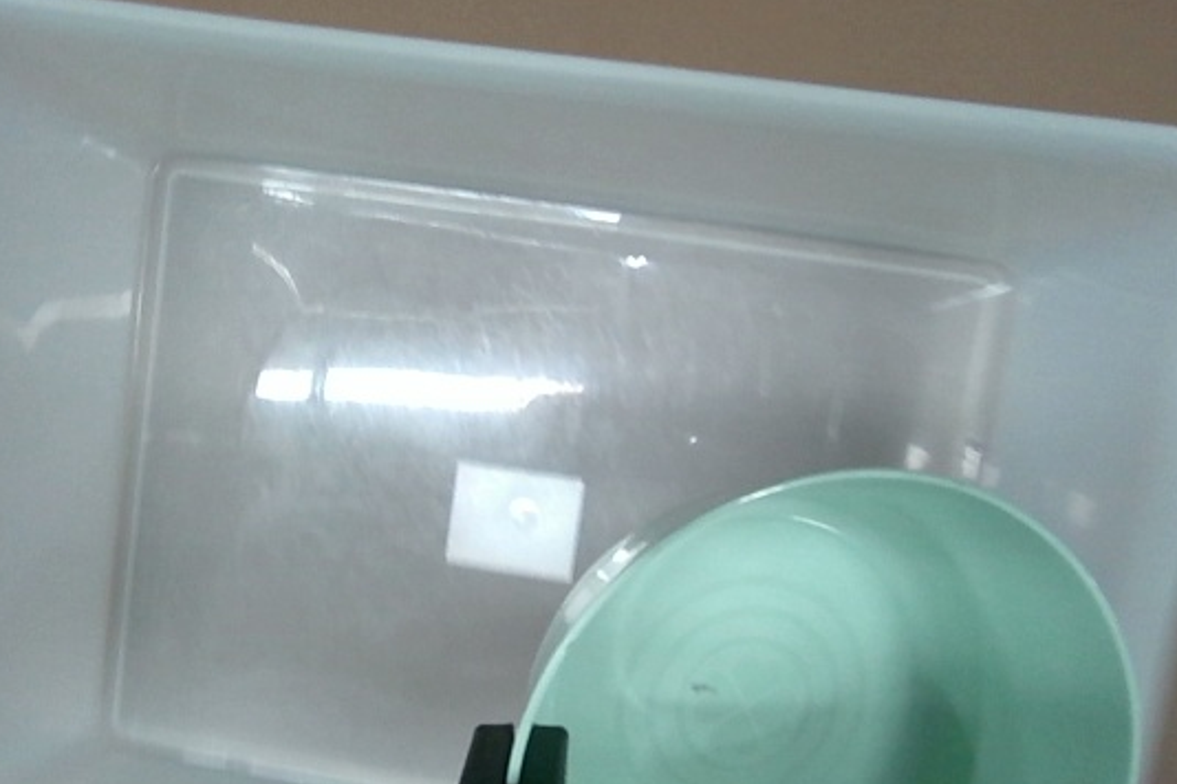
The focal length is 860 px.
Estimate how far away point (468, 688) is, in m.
0.302
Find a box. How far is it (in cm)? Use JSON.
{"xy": [287, 344], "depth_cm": 29.8}
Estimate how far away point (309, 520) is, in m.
0.302
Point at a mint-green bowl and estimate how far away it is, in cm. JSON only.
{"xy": [856, 677], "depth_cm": 18.0}
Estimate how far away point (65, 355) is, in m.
0.267
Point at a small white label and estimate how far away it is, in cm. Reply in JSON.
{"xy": [512, 523], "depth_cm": 29.7}
